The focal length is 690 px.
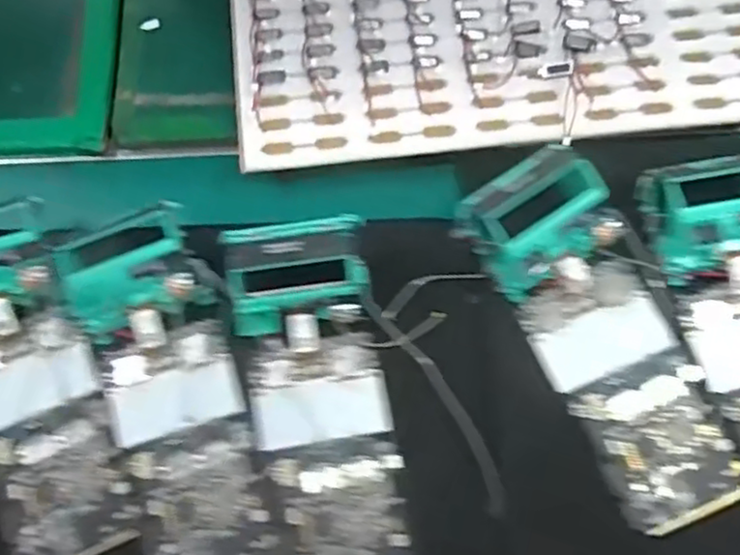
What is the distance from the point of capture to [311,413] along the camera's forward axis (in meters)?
0.37

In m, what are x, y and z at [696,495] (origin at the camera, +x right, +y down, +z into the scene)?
(0.161, 0.108, 0.371)

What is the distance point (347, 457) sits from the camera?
0.37 meters

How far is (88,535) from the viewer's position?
0.35 m

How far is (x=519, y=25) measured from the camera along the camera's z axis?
418 millimetres

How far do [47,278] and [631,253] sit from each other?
31.7cm

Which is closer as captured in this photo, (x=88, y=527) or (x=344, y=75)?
(x=88, y=527)

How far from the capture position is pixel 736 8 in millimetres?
429

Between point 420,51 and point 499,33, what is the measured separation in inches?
1.93

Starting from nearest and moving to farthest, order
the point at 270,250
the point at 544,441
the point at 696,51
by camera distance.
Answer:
the point at 270,250 < the point at 544,441 < the point at 696,51

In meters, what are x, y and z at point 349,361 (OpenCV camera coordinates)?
(-0.013, 0.045, 0.380)

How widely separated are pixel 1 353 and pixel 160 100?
0.584ft

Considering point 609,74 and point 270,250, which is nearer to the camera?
point 270,250

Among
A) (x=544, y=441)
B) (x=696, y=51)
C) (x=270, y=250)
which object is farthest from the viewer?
(x=696, y=51)

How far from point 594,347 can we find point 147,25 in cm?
33.5

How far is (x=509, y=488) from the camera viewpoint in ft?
1.22

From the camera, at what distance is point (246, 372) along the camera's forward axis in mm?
377

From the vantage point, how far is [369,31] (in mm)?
413

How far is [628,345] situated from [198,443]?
235 millimetres

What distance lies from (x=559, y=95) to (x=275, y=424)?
247 millimetres

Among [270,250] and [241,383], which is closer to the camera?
[270,250]

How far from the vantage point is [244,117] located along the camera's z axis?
1.297 feet

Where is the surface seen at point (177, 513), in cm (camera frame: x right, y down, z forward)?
(-10.1, 12.2, 35.7)
